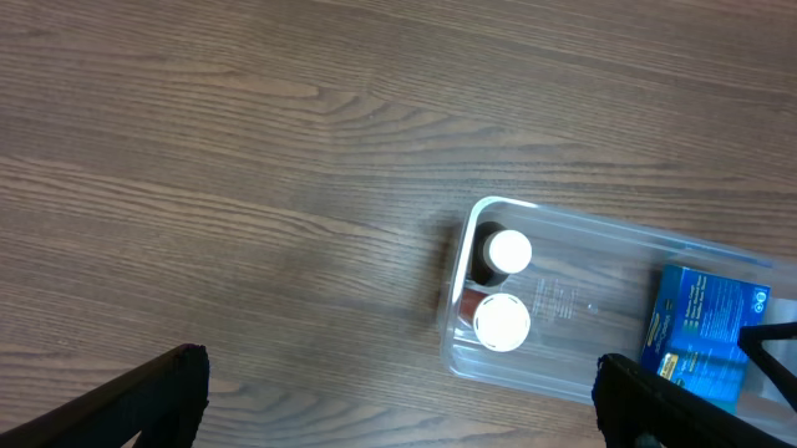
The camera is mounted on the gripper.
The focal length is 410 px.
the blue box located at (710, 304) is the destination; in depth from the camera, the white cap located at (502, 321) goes farther
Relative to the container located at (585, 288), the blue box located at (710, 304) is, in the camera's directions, 93 mm right, 8 mm down and 40 mm back.
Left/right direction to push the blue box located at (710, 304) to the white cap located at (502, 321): left.
